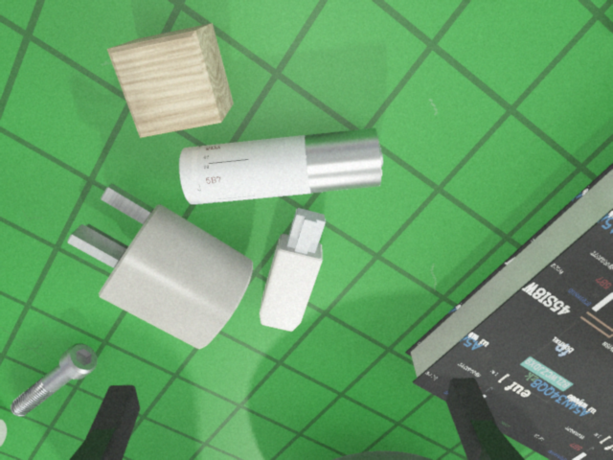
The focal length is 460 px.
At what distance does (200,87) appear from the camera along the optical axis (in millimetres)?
138

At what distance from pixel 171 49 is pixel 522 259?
15.6 cm

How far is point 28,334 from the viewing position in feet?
0.731

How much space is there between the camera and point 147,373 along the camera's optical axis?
9.21 inches

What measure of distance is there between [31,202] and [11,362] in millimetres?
97

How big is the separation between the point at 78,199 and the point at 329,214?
103 millimetres

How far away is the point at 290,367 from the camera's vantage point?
23.1 centimetres

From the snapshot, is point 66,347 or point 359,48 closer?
point 359,48

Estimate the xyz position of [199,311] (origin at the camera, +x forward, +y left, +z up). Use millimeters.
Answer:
(167, 39, -30)

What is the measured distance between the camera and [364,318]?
215mm

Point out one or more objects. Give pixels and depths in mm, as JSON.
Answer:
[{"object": "block", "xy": [173, 80], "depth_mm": 137}, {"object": "battery", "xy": [282, 166], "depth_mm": 157}, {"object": "bolt", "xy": [67, 369], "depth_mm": 213}, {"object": "plug", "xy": [293, 271], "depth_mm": 186}]

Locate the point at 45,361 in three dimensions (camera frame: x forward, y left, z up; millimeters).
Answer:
(231, 132, -66)

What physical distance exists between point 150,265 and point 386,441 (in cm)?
17.4

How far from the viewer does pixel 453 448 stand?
258mm

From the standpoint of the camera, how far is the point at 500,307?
0.186m

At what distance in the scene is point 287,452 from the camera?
26.3 cm

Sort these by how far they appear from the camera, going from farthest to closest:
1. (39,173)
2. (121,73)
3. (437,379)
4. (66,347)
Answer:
1. (66,347)
2. (437,379)
3. (39,173)
4. (121,73)

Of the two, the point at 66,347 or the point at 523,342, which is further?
the point at 66,347
